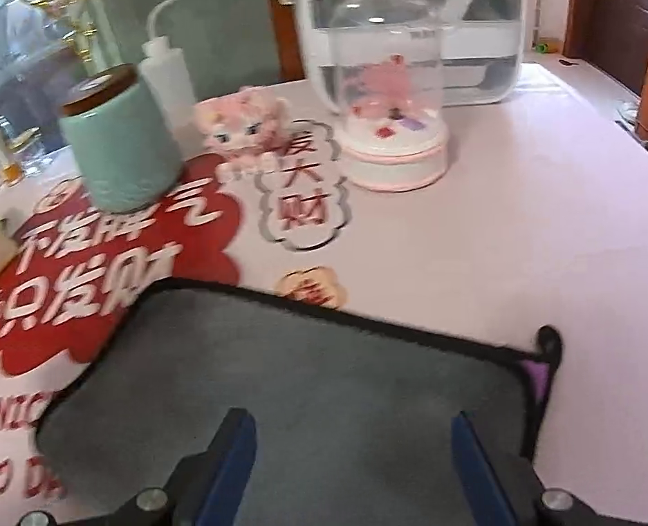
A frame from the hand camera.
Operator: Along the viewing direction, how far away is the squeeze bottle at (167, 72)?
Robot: ~48.3 centimetres.
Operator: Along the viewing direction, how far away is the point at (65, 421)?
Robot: ~22.6 centimetres.
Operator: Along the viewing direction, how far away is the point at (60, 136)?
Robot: ~60.6 centimetres.
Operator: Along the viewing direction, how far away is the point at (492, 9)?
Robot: ~38.1 centimetres.
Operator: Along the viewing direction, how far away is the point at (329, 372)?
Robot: ~25.0 centimetres.
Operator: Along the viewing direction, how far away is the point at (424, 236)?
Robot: ~33.1 centimetres.
